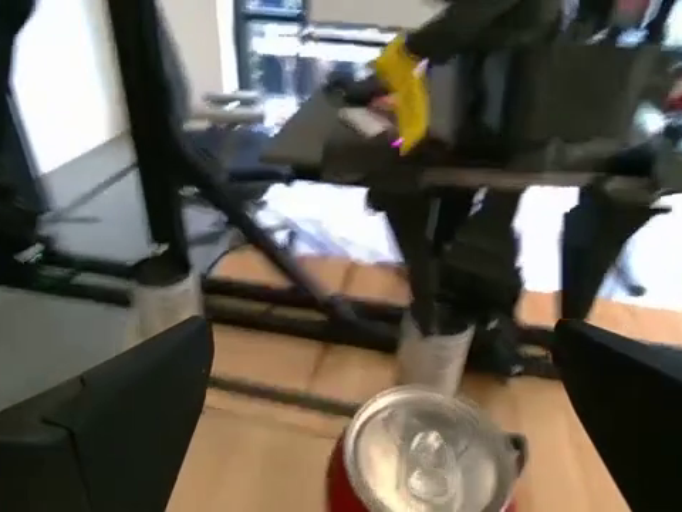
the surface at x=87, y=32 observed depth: 285.2 cm
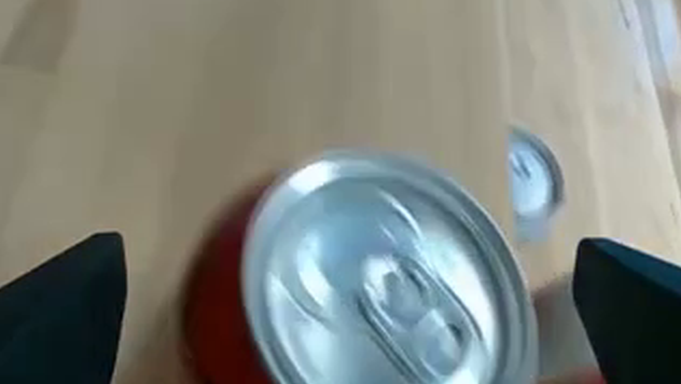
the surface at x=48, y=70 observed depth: 40.6 cm
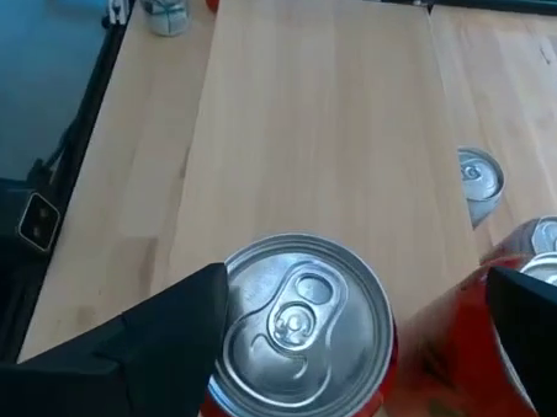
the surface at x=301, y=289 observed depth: 11.3 cm
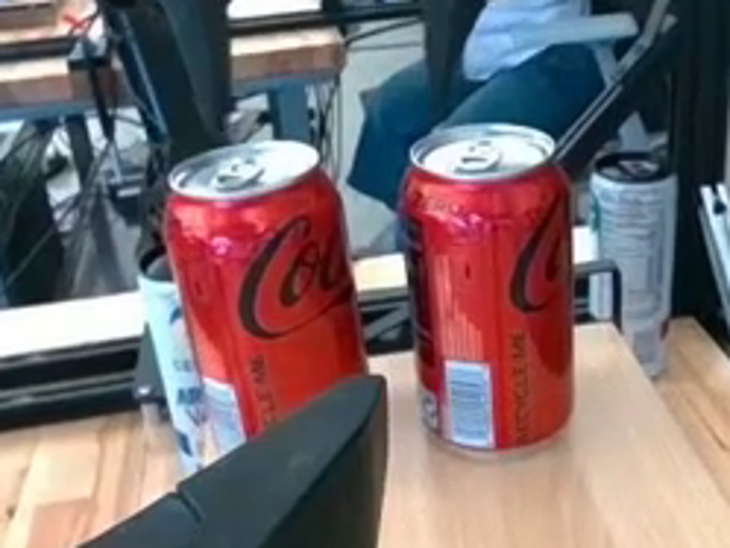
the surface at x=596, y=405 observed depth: 40.6 cm
